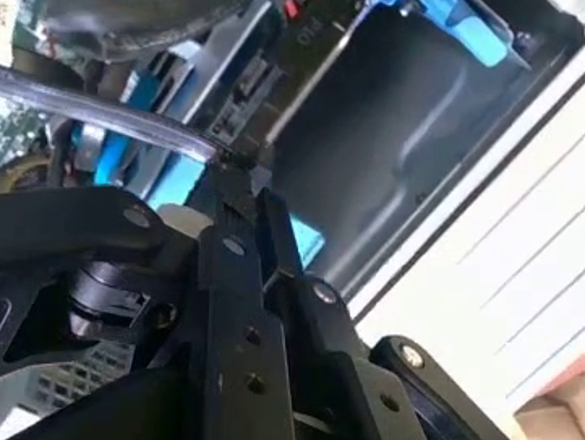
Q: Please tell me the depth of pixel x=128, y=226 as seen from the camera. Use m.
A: Looks like 0.104m.
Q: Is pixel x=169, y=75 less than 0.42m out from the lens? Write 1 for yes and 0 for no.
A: 1
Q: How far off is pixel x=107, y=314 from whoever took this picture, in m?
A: 0.103m, roughly.
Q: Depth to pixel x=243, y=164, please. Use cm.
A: About 15.2cm from the camera.
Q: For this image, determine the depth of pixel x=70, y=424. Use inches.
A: It's 2.8in away.
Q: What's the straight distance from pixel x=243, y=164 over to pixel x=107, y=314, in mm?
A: Roughly 59mm in a straight line.
